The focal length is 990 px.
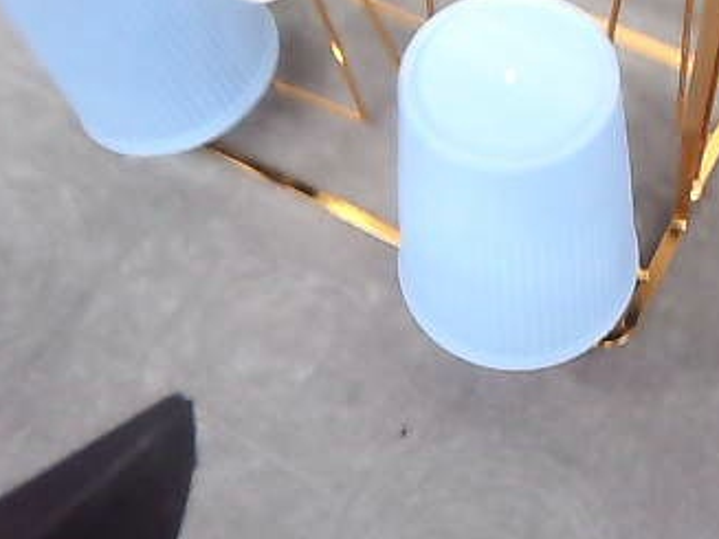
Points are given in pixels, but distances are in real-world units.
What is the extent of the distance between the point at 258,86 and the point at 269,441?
13.0 cm

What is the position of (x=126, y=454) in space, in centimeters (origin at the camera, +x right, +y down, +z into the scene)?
(-2.4, 1.9, 11.2)

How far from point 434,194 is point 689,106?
3.78 inches

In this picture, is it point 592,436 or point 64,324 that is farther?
point 64,324

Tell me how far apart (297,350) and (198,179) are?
8.9cm

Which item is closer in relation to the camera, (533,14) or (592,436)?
(533,14)

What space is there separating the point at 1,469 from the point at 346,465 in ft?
0.419

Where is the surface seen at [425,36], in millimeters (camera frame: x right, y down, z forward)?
(17, -60, 254)

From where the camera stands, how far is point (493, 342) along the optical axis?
0.310 m

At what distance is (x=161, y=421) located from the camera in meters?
0.121

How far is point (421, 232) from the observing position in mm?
282

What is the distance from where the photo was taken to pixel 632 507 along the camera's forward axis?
33.9 centimetres

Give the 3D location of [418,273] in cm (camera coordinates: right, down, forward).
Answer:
(1.8, 0.1, 30.6)

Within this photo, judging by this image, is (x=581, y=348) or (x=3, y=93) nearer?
(x=581, y=348)

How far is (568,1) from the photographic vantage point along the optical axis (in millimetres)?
422

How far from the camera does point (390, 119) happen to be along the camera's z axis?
41.8 cm

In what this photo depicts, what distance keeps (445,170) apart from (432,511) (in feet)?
0.496

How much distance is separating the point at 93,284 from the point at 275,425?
9.8 centimetres

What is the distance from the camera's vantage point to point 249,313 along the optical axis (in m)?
0.396

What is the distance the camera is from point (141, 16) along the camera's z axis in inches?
12.95

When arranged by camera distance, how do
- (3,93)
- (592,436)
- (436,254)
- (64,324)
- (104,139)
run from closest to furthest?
(436,254) < (592,436) < (104,139) < (64,324) < (3,93)

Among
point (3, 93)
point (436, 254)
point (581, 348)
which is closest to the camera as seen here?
point (436, 254)

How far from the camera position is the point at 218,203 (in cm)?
41.8
